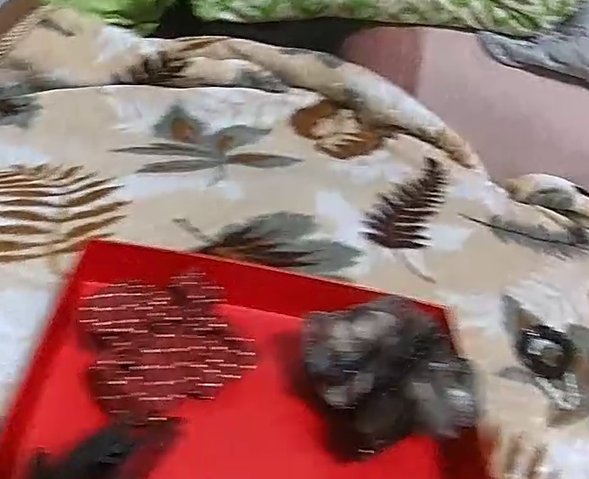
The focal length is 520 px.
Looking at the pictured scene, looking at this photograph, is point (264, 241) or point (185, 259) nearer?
point (185, 259)

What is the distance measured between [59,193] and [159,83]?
227 millimetres

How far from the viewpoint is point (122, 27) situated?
61.7 cm

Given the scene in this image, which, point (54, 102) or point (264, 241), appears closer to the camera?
point (264, 241)

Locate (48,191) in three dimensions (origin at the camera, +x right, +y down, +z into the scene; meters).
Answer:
(-0.189, -0.044, 0.380)

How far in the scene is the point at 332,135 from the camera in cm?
59.1

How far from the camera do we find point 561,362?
37.2 centimetres

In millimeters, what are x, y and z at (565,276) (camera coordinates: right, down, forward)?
(277, 19, 481)

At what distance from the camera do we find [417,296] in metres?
0.39

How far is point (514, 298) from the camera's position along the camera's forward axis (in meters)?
0.42

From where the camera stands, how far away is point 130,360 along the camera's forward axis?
9.19 inches

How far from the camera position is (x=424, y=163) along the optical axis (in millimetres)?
589

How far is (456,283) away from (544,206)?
0.30m

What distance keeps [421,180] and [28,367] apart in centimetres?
44.4

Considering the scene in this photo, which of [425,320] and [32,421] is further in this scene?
[425,320]

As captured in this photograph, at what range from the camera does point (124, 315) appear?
255 mm

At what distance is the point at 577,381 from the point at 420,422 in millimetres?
208

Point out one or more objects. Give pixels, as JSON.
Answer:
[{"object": "black ring", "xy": [542, 347]}]
